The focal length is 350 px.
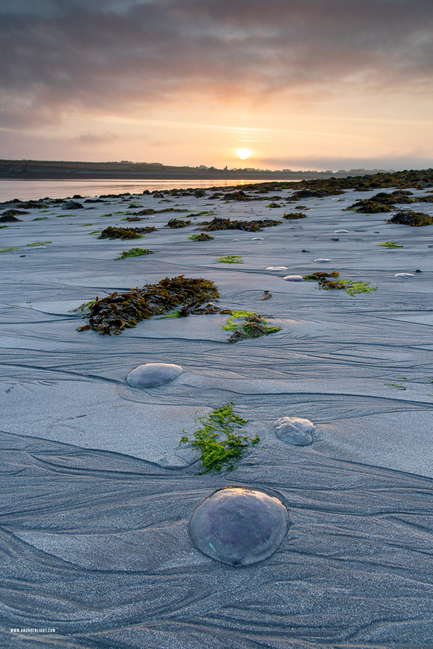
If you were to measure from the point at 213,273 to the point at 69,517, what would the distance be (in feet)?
12.8

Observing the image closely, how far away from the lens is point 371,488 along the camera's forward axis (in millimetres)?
1512

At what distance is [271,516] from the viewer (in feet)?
4.46

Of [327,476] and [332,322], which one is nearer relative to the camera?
[327,476]

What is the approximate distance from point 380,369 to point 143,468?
5.57 ft

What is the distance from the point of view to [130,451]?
5.73 ft

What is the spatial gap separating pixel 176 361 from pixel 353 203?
463 inches

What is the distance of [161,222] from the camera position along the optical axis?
35.0 ft

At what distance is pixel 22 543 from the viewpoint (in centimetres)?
132

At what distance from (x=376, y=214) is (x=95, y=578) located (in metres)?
10.2

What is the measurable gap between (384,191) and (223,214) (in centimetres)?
866

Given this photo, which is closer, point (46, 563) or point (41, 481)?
point (46, 563)

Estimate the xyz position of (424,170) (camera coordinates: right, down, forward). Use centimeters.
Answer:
(1787, -1323, 3036)

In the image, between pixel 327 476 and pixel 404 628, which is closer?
pixel 404 628

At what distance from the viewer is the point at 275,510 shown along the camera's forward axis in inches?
54.7

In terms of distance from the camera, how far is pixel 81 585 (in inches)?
45.6

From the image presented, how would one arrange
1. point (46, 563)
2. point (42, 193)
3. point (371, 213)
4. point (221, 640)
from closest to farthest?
point (221, 640) < point (46, 563) < point (371, 213) < point (42, 193)

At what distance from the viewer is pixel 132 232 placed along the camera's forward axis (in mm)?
8312

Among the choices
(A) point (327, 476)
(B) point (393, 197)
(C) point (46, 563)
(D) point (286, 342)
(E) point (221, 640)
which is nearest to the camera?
(E) point (221, 640)

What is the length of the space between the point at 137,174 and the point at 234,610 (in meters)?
67.6

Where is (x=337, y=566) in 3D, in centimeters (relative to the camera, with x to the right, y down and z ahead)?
(41, 83, 120)

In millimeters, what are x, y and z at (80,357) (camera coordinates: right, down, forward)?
(-1075, 259, 2791)

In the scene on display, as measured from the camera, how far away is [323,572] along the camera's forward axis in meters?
1.19
